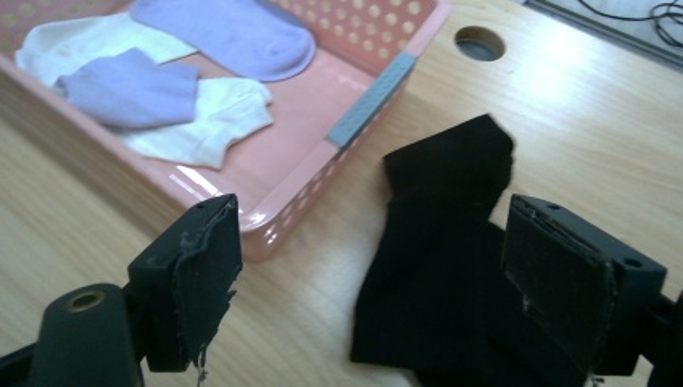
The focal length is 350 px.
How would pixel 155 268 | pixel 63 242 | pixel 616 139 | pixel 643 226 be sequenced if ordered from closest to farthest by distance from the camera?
pixel 155 268 → pixel 63 242 → pixel 643 226 → pixel 616 139

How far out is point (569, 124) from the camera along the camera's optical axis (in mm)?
296

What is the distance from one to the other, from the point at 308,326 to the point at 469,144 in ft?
0.604

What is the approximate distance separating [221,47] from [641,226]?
1.200 feet

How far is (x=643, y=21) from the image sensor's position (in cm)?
136.6

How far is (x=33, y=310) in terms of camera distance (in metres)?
0.209

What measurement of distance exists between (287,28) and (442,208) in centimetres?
21.3

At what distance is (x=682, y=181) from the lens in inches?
10.89

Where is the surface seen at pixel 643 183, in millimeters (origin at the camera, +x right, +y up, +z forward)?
(239, 8, 274)

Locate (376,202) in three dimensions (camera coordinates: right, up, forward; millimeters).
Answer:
(25, -7, 253)

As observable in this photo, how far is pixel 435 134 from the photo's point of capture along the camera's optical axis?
0.926 feet

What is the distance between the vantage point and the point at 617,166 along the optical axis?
0.280 m

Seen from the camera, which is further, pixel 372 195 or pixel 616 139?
pixel 616 139

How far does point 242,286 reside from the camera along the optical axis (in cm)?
22.1

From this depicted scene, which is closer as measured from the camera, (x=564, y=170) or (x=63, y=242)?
(x=63, y=242)

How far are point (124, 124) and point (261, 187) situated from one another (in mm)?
109

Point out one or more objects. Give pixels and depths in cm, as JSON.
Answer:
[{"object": "black sock", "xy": [440, 266], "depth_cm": 23.4}]

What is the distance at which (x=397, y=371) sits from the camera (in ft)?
0.672
